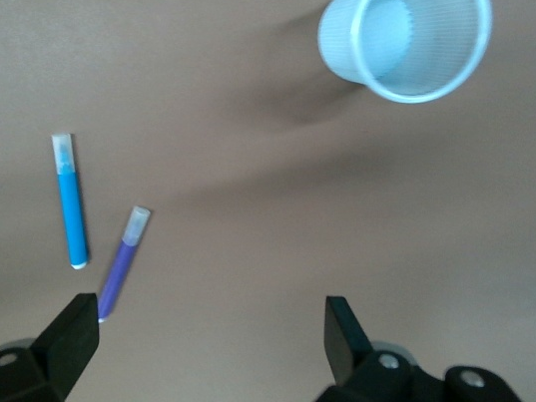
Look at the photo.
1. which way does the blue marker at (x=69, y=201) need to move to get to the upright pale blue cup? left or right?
right
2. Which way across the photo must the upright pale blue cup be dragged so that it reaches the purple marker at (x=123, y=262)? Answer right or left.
left
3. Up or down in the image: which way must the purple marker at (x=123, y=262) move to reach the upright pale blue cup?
up
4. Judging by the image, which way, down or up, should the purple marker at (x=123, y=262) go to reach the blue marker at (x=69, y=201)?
up
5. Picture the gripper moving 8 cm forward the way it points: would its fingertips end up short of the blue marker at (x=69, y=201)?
yes
